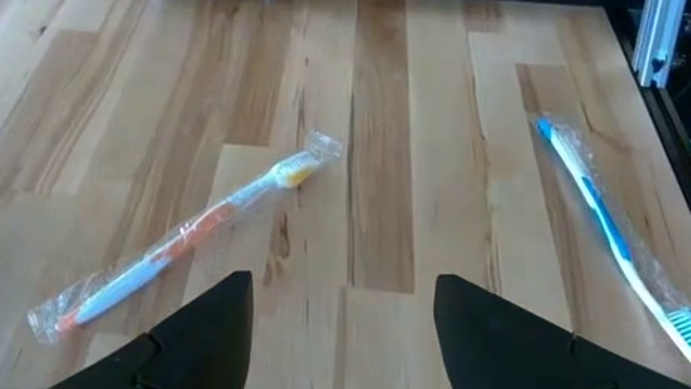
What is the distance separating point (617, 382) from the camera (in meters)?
0.063

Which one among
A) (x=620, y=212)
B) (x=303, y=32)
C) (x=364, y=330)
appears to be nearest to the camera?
(x=364, y=330)

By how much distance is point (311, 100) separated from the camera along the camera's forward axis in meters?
0.372

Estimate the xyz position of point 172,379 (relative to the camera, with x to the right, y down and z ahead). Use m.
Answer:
(-0.022, 0.024, 0.059)

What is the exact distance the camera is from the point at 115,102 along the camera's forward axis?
0.355 metres

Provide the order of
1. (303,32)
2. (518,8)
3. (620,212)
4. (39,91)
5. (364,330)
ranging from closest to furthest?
(364,330), (620,212), (39,91), (303,32), (518,8)

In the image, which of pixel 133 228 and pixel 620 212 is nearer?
pixel 133 228

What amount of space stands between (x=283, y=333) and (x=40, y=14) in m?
0.369

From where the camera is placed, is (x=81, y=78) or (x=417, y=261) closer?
(x=417, y=261)

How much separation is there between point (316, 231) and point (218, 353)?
22.8 cm

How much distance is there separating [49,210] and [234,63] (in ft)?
0.599

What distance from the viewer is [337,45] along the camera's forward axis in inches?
16.34

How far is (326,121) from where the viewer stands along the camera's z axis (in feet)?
1.182

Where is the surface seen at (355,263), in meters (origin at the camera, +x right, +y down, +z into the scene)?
(0.005, 0.041, 0.291)

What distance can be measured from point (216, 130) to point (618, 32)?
361 millimetres

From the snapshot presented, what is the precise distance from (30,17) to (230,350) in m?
0.457

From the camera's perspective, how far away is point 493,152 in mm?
354

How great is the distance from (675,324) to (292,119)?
265mm

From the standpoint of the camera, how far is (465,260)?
0.299 meters

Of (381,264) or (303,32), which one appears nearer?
(381,264)

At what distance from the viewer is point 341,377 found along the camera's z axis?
9.82 inches

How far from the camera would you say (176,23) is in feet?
1.371

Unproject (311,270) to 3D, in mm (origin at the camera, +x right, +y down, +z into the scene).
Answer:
(-21, 45, 285)
